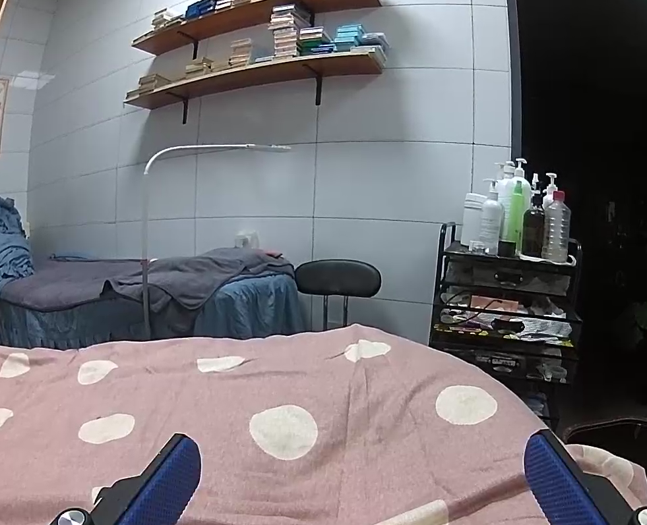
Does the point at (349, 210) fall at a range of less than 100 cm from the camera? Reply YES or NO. NO
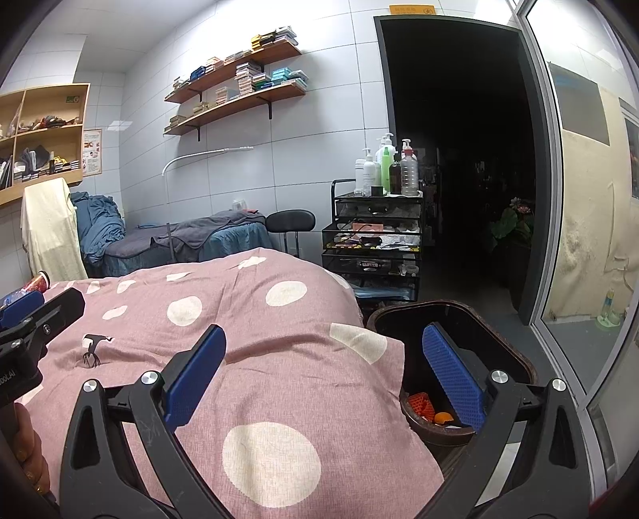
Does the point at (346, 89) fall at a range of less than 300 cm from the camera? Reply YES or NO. YES
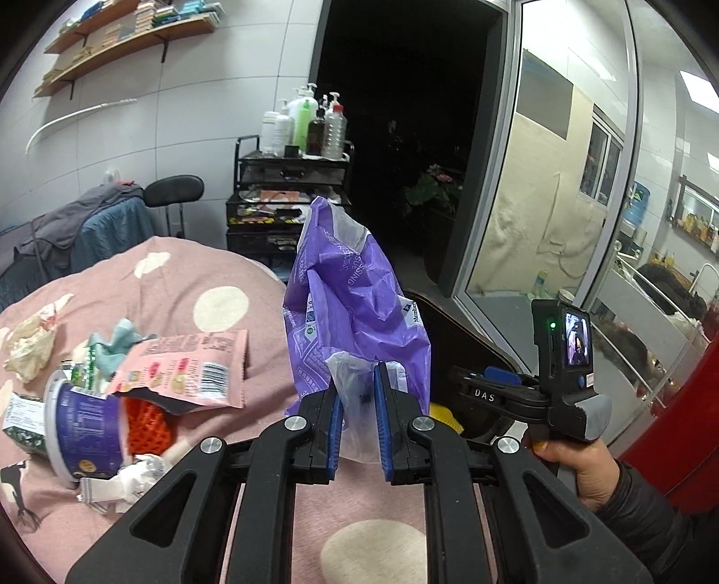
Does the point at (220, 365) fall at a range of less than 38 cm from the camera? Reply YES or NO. YES
